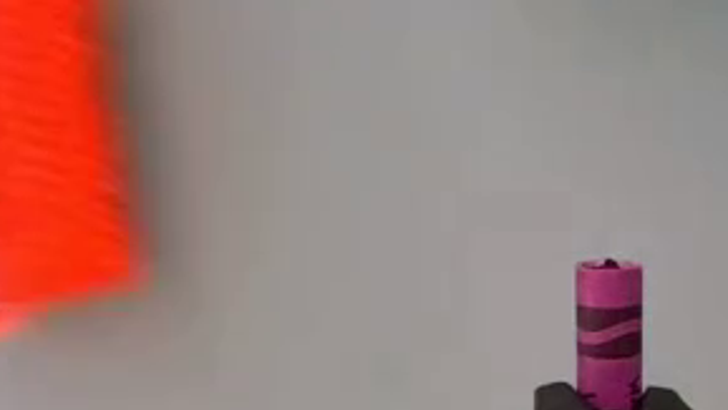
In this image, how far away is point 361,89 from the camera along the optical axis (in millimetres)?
276

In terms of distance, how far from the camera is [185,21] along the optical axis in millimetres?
323

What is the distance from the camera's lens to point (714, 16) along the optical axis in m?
0.210

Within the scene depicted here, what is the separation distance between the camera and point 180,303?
0.318 meters

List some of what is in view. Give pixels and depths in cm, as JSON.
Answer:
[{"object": "magenta crayon", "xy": [605, 373], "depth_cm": 9.3}]

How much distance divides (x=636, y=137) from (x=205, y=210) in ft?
0.530

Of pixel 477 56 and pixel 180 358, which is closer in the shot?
pixel 477 56

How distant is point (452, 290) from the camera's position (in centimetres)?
25.2

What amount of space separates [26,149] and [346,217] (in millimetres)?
103

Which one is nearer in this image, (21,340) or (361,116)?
(361,116)

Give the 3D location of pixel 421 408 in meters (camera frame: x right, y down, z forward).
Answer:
(0.018, 0.064, 0.255)

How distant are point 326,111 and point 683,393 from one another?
149 mm

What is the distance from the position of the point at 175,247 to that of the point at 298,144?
0.067 m

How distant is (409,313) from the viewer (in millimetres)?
260

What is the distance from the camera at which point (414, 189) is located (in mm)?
262

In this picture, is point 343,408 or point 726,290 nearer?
point 726,290

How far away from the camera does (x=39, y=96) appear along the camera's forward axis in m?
0.301

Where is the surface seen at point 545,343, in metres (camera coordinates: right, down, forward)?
(0.053, 0.040, 0.232)
